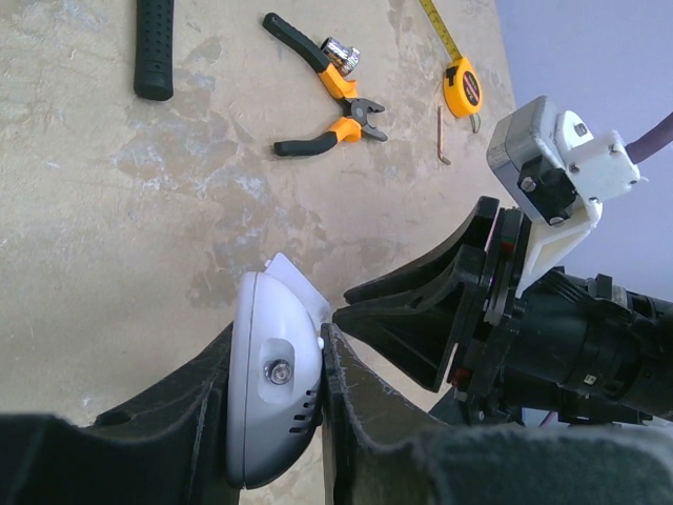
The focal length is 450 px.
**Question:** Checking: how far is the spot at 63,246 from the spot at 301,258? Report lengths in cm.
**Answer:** 15.8

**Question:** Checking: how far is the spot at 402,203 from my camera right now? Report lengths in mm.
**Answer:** 431

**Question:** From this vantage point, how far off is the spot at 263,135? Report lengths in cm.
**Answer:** 31.0

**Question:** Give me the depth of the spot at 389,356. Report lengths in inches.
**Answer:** 11.2

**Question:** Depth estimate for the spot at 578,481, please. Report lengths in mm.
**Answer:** 32

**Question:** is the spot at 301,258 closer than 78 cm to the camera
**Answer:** Yes

